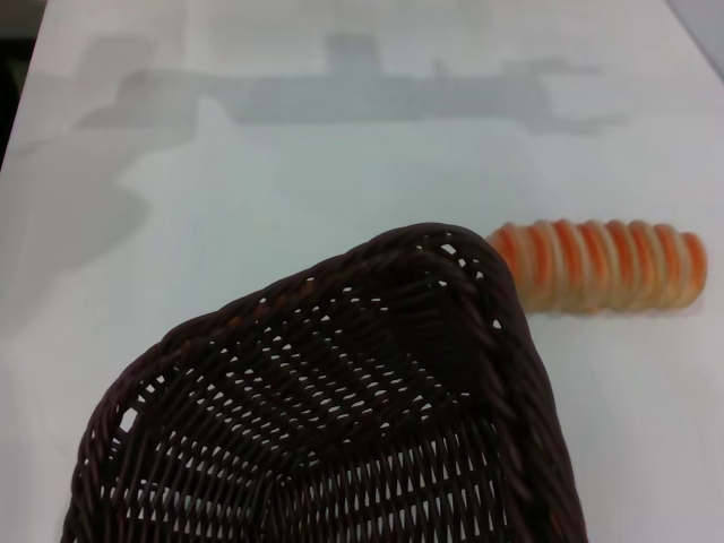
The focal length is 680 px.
### Can you tell how far the bread at (600, 266) is from the camera?
Approx. 403 mm

### i need the depth for the table at (227, 216)
Approx. 457 mm

### Find which of point (48, 162) and point (37, 404) lies farther from the camera.
Point (48, 162)

### I'm wondering how far point (485, 206) is from the bread at (600, 266).
Approx. 105 mm

